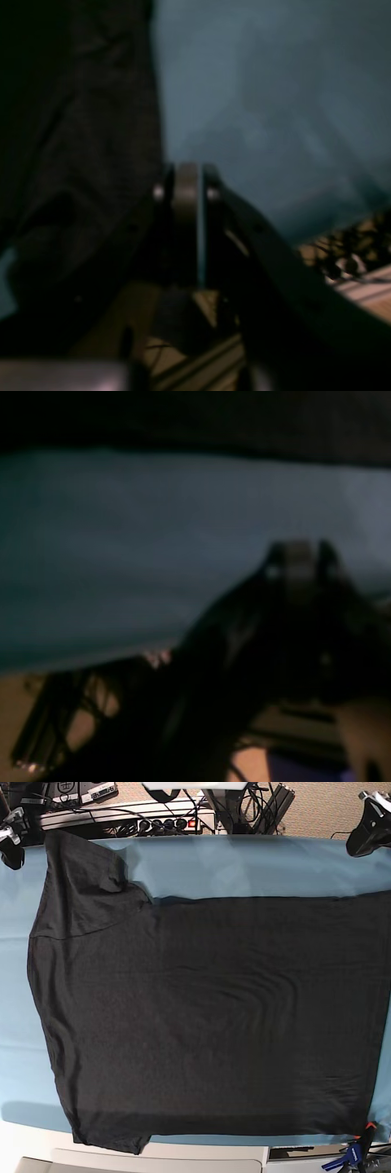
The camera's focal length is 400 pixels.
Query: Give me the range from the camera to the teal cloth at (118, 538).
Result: 8.2 inches
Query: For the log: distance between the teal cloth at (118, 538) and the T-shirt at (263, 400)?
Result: 5.4 inches
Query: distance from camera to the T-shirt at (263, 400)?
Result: 10.3 inches
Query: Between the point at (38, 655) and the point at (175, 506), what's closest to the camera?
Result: The point at (38, 655)
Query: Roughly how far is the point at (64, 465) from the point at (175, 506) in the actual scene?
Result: 2.1 inches
